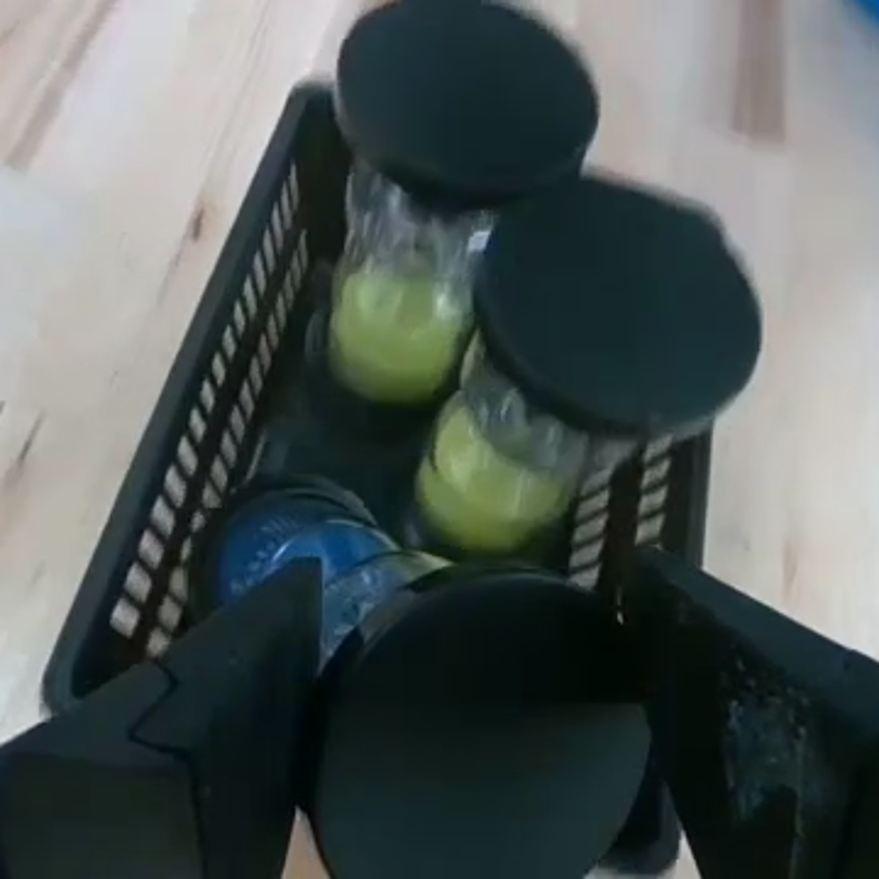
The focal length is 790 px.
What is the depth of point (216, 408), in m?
0.175
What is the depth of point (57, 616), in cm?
18.5
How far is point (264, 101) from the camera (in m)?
0.258
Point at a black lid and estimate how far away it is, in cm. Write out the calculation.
Location: (465, 86)
Opposite edges: (340, 106), (596, 106)
Span in pixels = 596 - 340 = 256 px
Physical span ≈ 4.5 cm
Distance from the camera = focal length × physical span / span in pixels = 790 × 4.5 / 256 = 13.9 cm
